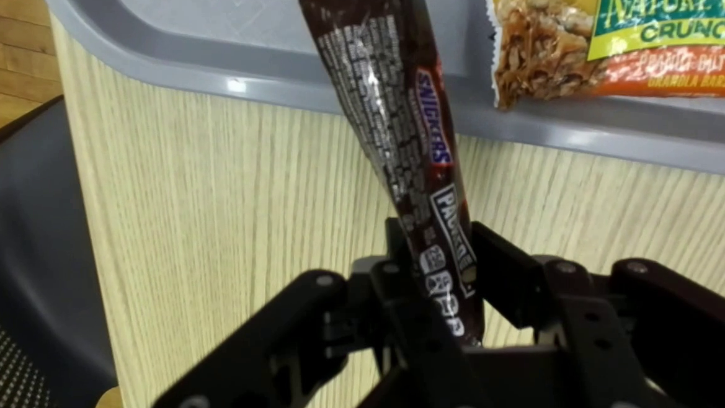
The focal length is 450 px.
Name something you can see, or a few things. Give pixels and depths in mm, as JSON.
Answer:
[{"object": "yellow-and-orange granola bar", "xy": [666, 42], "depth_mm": 150}]

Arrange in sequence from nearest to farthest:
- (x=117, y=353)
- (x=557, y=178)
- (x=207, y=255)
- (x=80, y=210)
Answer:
(x=557, y=178) → (x=207, y=255) → (x=117, y=353) → (x=80, y=210)

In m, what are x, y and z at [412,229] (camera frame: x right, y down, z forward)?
(0.015, 0.007, 0.134)

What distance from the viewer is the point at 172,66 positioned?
0.190m

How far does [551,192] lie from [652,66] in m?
0.070

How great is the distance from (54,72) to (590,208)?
1162 mm

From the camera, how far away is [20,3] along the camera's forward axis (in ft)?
3.090

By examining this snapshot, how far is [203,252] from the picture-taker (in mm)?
250

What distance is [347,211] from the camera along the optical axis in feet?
0.743

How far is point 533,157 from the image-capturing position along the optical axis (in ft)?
0.666

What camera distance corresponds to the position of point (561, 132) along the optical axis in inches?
7.00

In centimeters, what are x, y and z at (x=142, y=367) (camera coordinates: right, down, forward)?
(-14.5, 10.8, 29.7)

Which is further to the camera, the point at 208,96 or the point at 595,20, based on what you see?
the point at 208,96

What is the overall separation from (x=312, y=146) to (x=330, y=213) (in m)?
0.036

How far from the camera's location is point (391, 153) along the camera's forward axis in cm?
12.8

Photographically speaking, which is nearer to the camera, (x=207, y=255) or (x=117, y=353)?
(x=207, y=255)

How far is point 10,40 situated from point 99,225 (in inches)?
40.65

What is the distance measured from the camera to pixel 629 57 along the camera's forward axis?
15.3 cm
